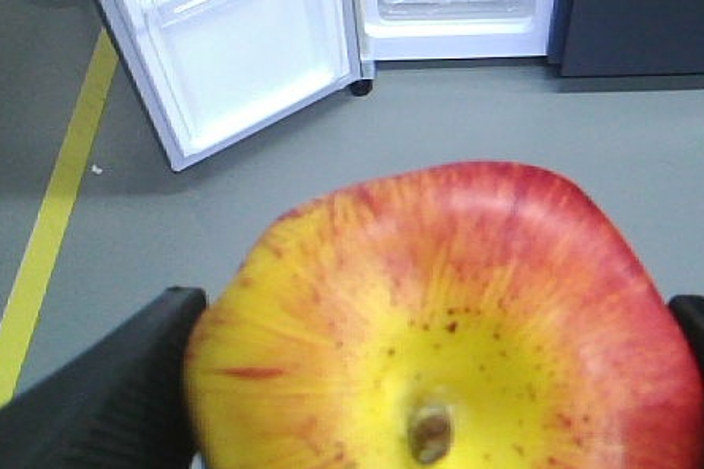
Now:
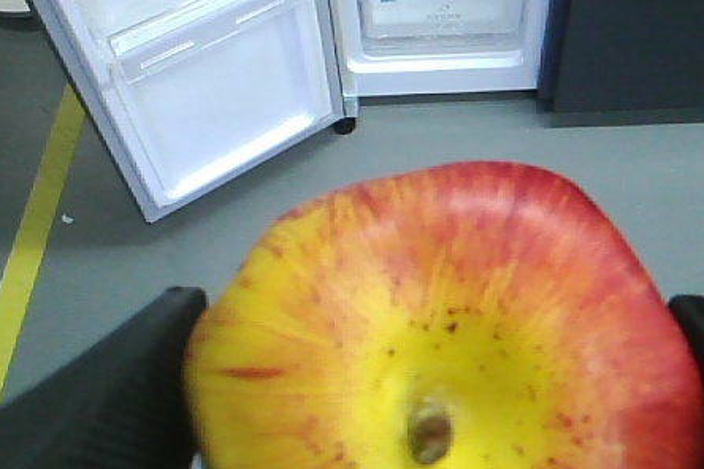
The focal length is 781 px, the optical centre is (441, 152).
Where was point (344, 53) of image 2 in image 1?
[362, 16]
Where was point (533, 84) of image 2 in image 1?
[542, 51]
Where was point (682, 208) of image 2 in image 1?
[684, 168]
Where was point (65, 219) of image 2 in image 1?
[95, 169]
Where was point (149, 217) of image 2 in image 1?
[176, 166]
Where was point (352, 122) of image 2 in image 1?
[368, 85]
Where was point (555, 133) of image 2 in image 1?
[563, 98]
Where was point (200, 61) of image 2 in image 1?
[228, 13]
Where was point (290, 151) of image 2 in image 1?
[309, 110]
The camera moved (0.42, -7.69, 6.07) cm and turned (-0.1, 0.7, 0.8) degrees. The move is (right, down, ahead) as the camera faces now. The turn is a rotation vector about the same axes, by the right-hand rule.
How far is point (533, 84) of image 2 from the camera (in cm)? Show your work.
Same point in image 1: (542, 51)
Lens distortion: small
With the camera's turn undone = (542, 51) rotated by (0.1, -0.7, -0.8) degrees = (531, 48)
Shift in y = 48 - 84 = -36 px
Pixels from centre = 48 - 152 = -104 px
Depth = (focal length * move down - pixels from centre * move ahead) / shift = (781 * (-7.69) - (-104) * 6.07) / (-36) = (-6005.89 - (-631.28)) / (-36) = -5374.61 / (-36) = 149.3 cm
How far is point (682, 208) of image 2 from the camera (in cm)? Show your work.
Same point in image 1: (684, 168)
Lens distortion: small
With the camera's turn undone = (684, 168) rotated by (0.1, -0.7, -0.8) degrees = (674, 163)
Shift in y = 163 - 208 = -45 px
Pixels from centre = 163 - 152 = 11 px
Depth = (focal length * move down - pixels from centre * move ahead) / shift = (781 * (-7.69) - 11 * 6.07) / (-45) = (-6005.89 - 66.77) / (-45) = -6072.66 / (-45) = 134.9 cm
